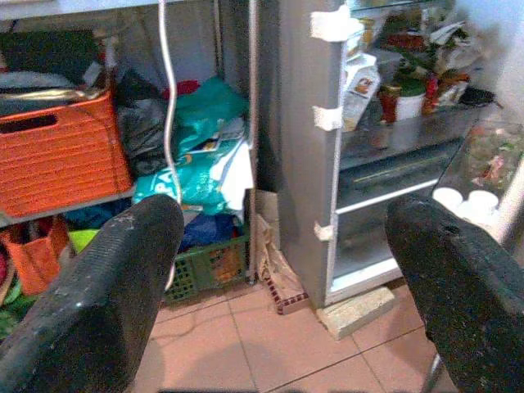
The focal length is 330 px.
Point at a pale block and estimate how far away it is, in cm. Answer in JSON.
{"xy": [354, 309], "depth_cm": 87.2}
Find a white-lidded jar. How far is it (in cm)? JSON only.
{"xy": [407, 96], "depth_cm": 76.7}
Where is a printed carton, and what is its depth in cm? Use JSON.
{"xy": [360, 81], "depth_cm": 68.3}
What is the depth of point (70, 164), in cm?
59.1
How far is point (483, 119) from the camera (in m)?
0.832
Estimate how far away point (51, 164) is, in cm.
58.0
